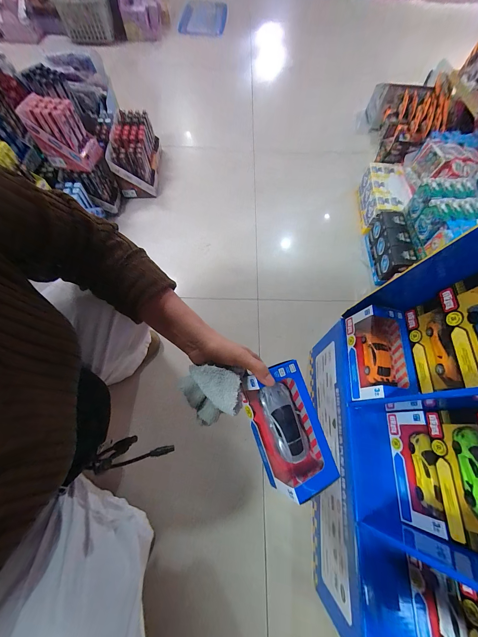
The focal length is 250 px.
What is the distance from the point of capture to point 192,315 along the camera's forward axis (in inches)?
13.75

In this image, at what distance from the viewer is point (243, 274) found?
0.902 meters

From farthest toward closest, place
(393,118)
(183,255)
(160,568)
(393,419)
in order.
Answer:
(393,118) → (183,255) → (160,568) → (393,419)

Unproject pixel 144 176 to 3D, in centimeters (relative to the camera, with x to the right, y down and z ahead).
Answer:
(-36.9, -55.8, 97.8)

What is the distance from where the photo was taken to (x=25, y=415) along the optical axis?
218 mm

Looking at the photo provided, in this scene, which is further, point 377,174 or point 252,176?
point 252,176

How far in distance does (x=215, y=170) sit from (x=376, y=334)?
104.4 cm

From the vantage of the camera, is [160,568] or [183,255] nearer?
[160,568]

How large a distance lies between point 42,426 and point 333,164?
1.579 m

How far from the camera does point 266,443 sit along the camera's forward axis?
1.195ft

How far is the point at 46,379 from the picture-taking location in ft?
0.817

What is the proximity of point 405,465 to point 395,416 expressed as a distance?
0.077 m

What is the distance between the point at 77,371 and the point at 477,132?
1220 millimetres

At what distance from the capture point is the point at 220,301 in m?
0.845

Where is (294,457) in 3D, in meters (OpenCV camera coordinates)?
(0.079, 0.197, 0.354)

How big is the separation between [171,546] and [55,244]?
0.678 metres

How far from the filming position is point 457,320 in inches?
14.45

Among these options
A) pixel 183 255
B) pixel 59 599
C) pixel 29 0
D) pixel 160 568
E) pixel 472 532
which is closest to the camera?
pixel 59 599

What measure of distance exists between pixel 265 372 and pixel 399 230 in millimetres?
789

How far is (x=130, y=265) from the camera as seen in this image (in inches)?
12.99

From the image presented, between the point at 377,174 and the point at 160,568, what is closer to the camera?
the point at 160,568

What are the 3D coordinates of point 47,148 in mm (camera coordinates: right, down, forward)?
(-610, -541, 797)

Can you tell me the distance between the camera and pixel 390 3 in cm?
111.5
